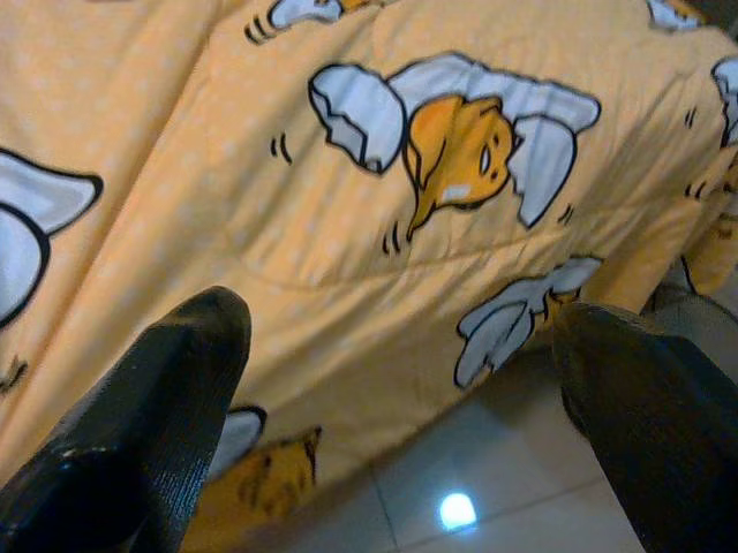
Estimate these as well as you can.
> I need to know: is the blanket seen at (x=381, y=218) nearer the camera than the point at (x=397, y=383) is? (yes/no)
Yes.
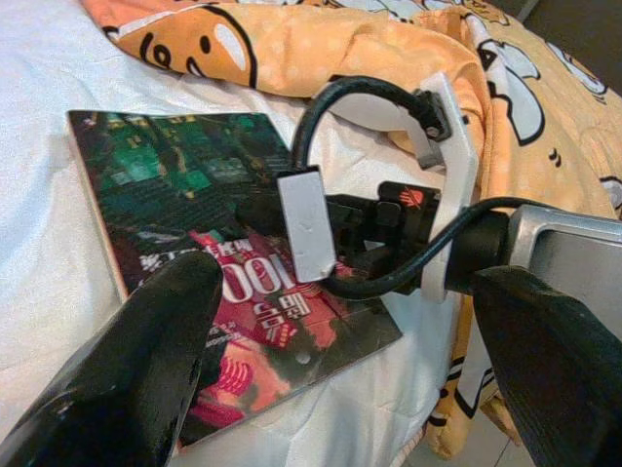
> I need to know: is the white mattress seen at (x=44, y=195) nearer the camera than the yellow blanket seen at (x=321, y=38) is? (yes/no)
Yes.
